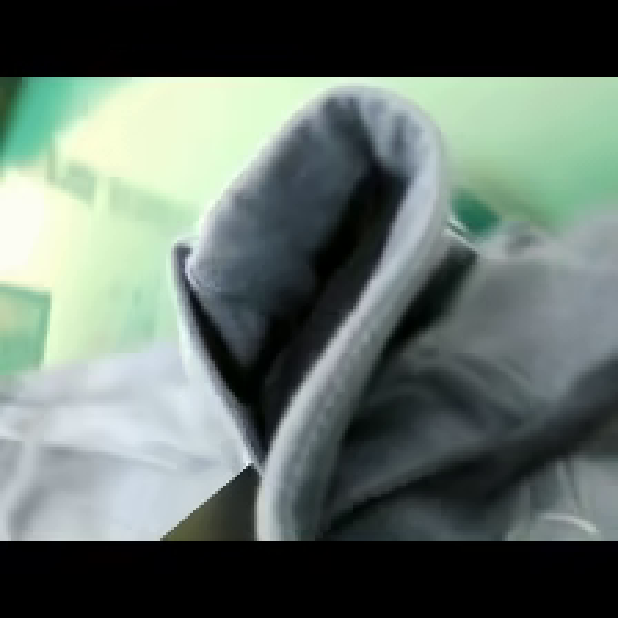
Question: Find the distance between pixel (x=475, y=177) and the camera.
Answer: Its depth is about 31.9 centimeters.

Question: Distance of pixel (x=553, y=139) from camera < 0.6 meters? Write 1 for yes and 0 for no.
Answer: 1

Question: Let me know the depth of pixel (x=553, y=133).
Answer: 29.5 centimeters from the camera.

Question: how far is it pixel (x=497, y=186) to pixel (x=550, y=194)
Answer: I get 2.7 centimeters.

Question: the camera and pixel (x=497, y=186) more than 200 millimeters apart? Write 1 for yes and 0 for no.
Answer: 1

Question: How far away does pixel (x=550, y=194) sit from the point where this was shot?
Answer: About 28.9 centimeters.

